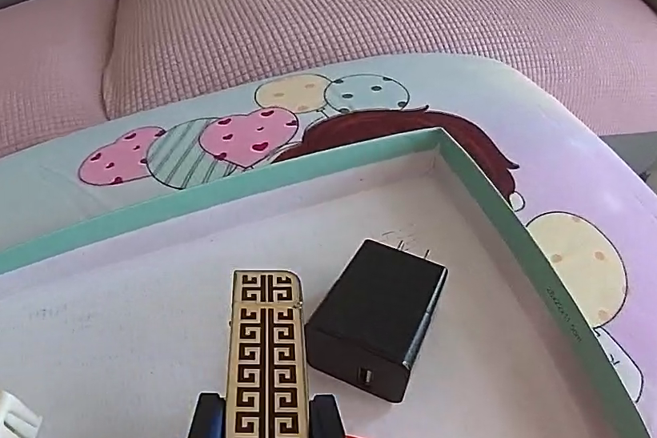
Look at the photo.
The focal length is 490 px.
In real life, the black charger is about 0.056 metres long.
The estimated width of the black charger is 0.039 metres.
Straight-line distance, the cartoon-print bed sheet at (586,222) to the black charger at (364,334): 0.151 metres.
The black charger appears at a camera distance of 0.169 metres.
